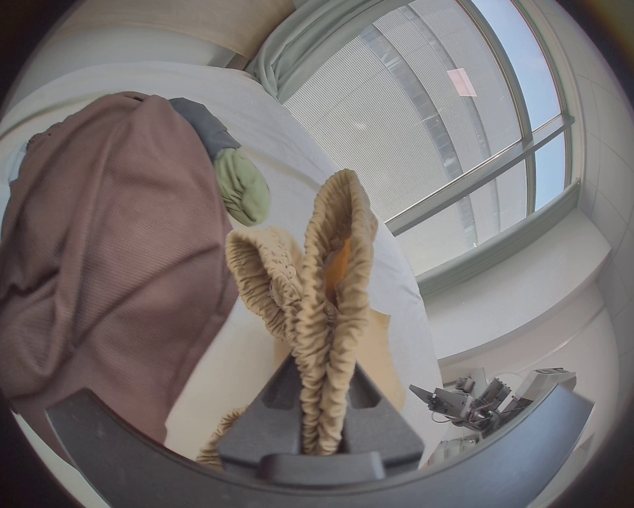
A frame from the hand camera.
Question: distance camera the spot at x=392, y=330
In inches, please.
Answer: ~18.3 inches

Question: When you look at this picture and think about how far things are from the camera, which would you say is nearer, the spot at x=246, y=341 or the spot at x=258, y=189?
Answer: the spot at x=246, y=341

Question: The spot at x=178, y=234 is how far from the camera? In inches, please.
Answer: ~4.9 inches

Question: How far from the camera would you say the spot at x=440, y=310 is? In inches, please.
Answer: ~66.1 inches

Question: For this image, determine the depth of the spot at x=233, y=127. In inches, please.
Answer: ~12.4 inches

